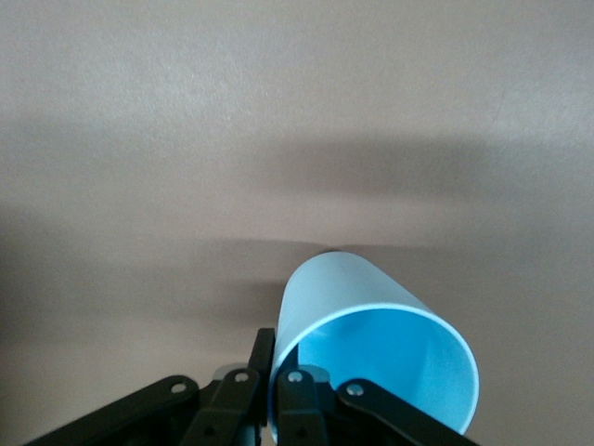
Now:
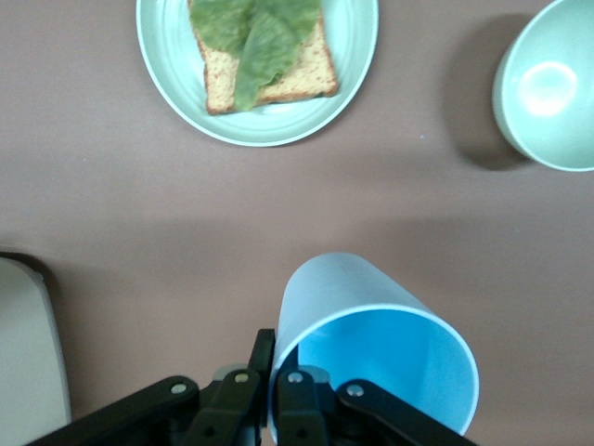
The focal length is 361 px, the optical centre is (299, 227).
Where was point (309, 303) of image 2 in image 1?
moved
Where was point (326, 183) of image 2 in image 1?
[423, 64]
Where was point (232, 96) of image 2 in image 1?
out of view
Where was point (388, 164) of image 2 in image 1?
[545, 32]
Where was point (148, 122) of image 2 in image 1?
out of view
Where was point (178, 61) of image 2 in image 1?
out of view
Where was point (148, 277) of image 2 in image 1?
[94, 225]
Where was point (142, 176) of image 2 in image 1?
[81, 32]
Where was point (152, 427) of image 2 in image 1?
on the gripper
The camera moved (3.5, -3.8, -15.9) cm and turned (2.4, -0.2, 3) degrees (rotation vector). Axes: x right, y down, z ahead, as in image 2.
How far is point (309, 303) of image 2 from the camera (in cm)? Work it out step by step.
In image 1: it moved, so can't triangulate
Depth ≈ 14.3 cm
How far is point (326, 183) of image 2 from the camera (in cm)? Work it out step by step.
In image 1: (423, 64)
Lens distortion: small
Corrected for the turn = (423, 64) rotated by (-2.4, 0.2, -3) degrees = (414, 76)
Shift in y = 76 - 183 = -107 px
Pixels from centre = 76 - 227 = -151 px
Depth = (focal length × move down - pixels from centre × move ahead) / shift = (361 × (-3.8) - (-151) × (-15.9)) / (-107) = (-1371.8 - 2400.9) / (-107) = -3772.7 / (-107) = 35.3 cm
